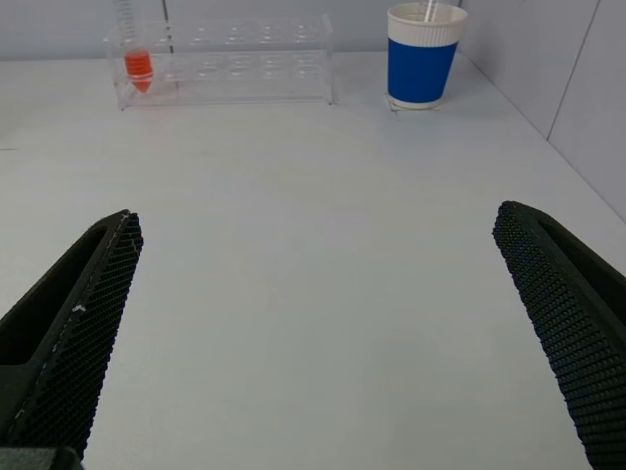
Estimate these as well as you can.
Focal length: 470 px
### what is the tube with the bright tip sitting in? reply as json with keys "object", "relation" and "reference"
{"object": "tube", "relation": "in", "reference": "clear rack"}

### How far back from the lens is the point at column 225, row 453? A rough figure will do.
214 millimeters.

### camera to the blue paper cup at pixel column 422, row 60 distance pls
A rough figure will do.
474 millimeters.

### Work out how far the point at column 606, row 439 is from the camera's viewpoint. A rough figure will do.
83 millimeters.

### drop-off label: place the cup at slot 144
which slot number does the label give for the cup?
the label says slot 144.

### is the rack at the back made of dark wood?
no, the rack is clear and see-through, not dark wood.

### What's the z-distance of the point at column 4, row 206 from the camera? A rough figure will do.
364 millimeters.

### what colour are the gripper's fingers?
the gripper's fingers are black.

